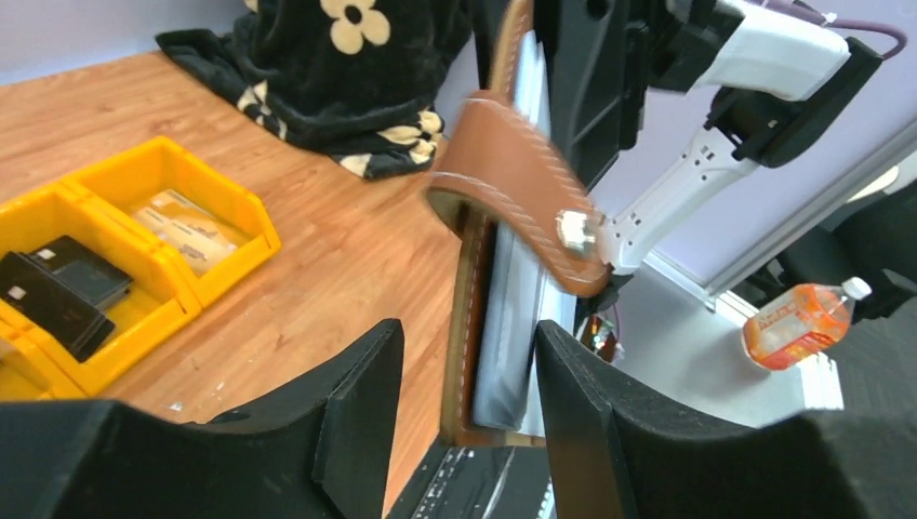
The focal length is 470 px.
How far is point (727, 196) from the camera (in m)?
0.801
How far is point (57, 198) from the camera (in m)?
0.449
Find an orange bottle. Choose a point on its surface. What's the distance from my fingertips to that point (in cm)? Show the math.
Where the fingertips would meet: pixel (464, 322), depth ≈ 14.9 cm
Orange bottle: pixel (800, 323), depth ≈ 74.2 cm
Forward = object depth − fingertip depth = 74.2 − 14.9 = 59.3 cm
Right of the fingertips ≈ 53.7 cm
Down from the fingertips ≈ 7.7 cm
Distance = √(forward² + right² + down²) = √(59.3² + 53.7² + 7.7²) = 80.4 cm
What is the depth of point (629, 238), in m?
0.556
